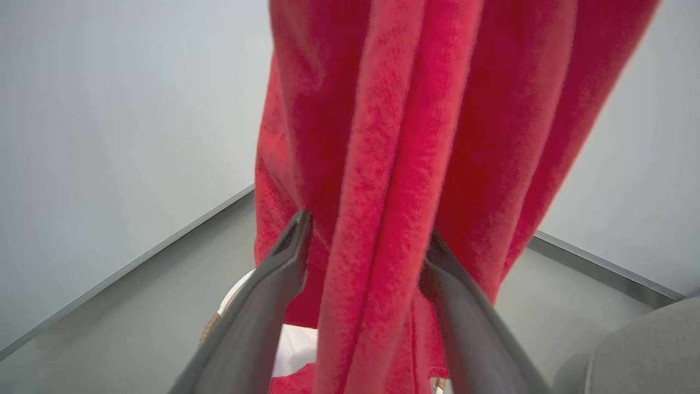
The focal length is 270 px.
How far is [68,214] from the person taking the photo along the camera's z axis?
0.396 metres

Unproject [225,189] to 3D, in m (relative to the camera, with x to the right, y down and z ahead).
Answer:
(-0.287, -0.020, 0.619)

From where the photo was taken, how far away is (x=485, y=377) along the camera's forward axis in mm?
55

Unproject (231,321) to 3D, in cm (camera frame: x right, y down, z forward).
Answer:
(-2.8, 3.0, 6.4)

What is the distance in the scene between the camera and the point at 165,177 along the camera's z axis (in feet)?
1.627

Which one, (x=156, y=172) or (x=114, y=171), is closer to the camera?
(x=114, y=171)

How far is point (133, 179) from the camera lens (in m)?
0.452

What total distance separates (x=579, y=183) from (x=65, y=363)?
972mm

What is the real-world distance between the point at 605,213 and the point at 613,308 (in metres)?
0.226

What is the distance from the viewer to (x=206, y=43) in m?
0.453

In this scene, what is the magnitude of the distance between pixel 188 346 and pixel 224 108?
0.453 metres

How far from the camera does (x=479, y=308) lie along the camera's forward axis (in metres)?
0.067

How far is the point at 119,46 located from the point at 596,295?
0.977 m

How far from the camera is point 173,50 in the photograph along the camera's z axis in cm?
41.6

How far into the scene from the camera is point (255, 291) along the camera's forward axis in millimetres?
74

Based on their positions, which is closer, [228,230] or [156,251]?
[156,251]

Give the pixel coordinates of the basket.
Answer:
(233, 293)

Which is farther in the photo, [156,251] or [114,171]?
[156,251]
